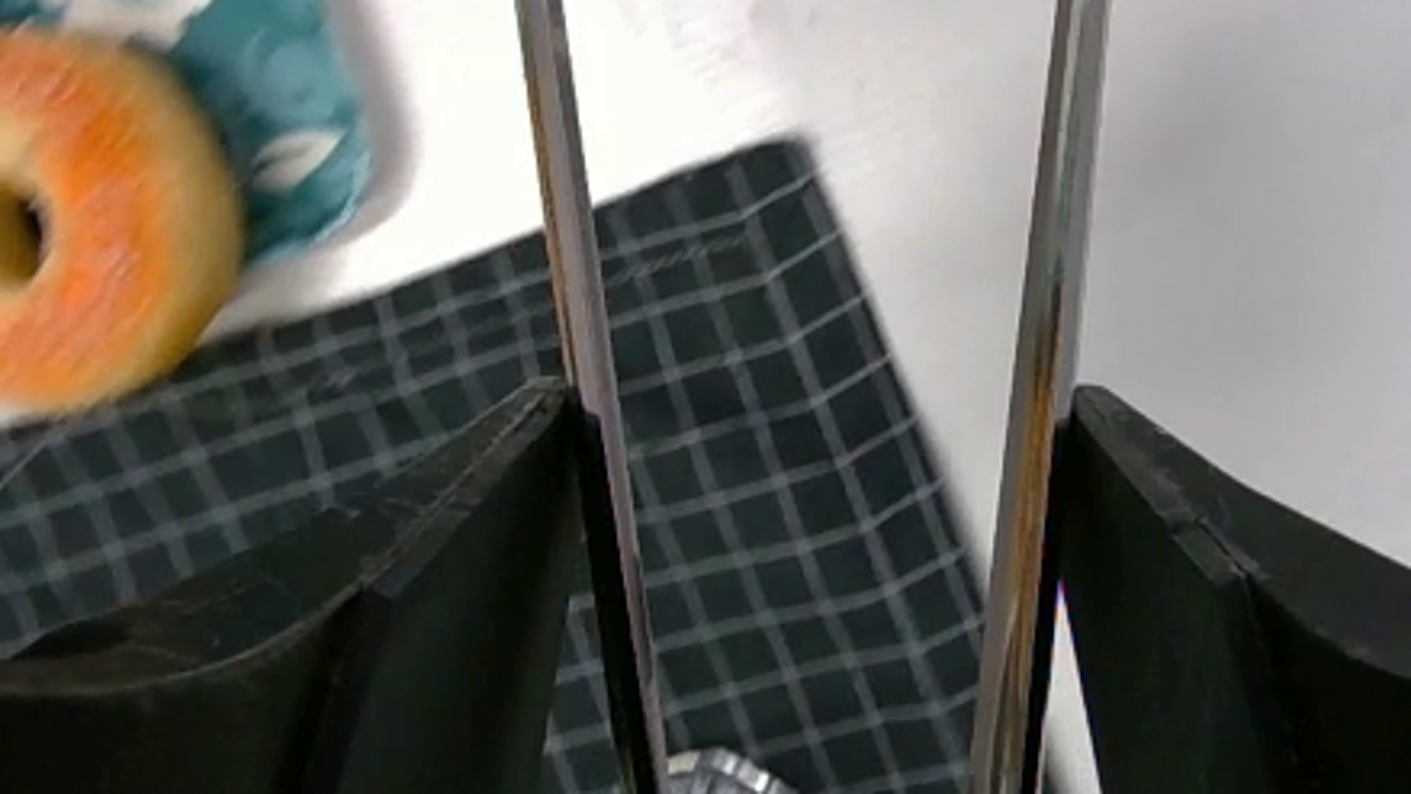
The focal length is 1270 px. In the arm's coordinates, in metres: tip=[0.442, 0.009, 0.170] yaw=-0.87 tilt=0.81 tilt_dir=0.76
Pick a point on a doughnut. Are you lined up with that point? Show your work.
Doughnut: pixel (49, 213)
Where the gripper would land if lowered straight down: (864, 282)
Gap right in the picture ≈ -0.181 m
Gap up in the picture ≈ 0.019 m
Picture right, in the arm's axes = (cos(yaw), sin(yaw)) = (cos(-0.87), sin(-0.87)) = (0.645, -0.764)
Picture up, in the arm's axes = (-sin(yaw), cos(yaw)) = (0.764, 0.645)
Move = gap right * picture right + gap up * picture up = -0.181 * (0.645, -0.764) + 0.019 * (0.764, 0.645) = (-0.102, 0.151) m
New position = tip + move = (0.442, 0.009) + (-0.102, 0.151) = (0.340, 0.160) m
Distance to move = sqrt((-0.102)^2 + 0.151^2) = 0.182 m
Lined up (within 0.02 m)? 0.182 >= 0.02, so no
